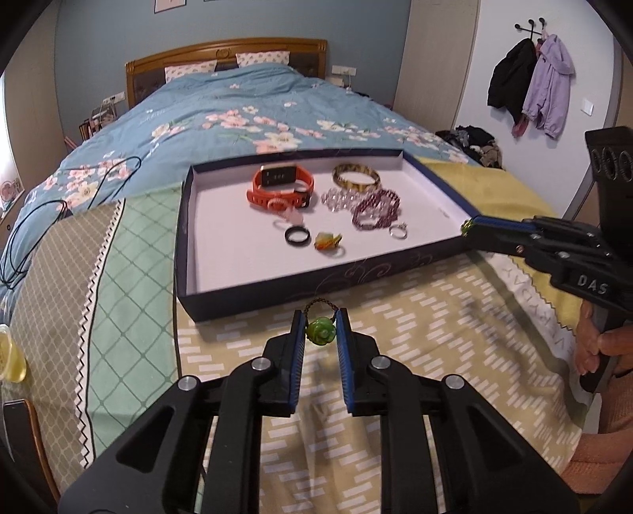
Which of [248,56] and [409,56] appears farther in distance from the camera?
[409,56]

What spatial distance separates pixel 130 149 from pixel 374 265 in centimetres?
90.0

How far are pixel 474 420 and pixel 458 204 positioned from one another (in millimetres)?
268

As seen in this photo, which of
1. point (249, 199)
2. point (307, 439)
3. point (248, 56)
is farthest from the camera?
point (248, 56)

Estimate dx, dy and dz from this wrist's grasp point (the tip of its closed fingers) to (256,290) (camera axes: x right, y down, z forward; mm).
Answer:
(-38, -13, 14)

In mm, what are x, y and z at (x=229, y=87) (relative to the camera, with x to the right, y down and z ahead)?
(-600, -1122, 1271)

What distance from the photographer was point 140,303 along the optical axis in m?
0.149

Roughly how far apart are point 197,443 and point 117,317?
0.481ft

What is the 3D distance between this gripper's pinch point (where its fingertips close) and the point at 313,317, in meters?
0.033

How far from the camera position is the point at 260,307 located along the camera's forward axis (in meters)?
0.161

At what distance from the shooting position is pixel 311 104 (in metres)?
0.997

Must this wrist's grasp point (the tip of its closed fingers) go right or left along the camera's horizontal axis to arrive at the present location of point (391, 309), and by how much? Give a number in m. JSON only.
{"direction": "right", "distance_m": 0.054}

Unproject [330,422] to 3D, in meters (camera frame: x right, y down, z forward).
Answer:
(0.006, 0.095, 0.114)

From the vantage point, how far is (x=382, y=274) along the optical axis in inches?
7.37

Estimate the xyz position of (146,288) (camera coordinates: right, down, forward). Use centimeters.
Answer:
(-13.8, 2.7, 15.8)

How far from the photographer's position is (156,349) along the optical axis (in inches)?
5.03

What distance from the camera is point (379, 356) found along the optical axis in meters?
0.080

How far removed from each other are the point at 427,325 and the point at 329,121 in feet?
2.872

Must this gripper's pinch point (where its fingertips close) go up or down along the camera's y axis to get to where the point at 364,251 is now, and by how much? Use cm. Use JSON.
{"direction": "up", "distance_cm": 3.8}

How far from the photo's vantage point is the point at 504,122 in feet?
3.773

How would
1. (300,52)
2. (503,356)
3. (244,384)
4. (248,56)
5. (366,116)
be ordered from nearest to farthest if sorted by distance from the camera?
(244,384) → (503,356) → (366,116) → (248,56) → (300,52)

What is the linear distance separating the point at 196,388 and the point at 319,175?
27.6 cm

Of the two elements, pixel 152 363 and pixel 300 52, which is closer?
pixel 152 363

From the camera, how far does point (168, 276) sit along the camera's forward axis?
0.170 meters

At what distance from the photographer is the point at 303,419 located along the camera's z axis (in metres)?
0.114

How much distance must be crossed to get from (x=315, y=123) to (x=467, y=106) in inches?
59.92

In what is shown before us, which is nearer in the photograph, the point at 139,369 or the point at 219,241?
the point at 139,369
